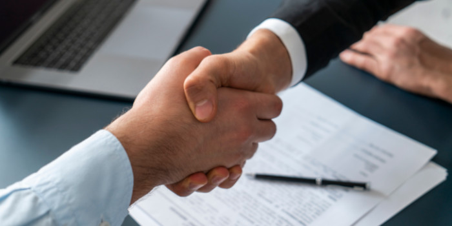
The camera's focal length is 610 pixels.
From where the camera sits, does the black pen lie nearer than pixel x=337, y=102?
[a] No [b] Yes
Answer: b
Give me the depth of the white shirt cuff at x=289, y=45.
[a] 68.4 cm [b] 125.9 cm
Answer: a
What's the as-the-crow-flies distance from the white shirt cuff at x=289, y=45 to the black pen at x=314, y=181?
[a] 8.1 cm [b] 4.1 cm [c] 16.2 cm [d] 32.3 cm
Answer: c
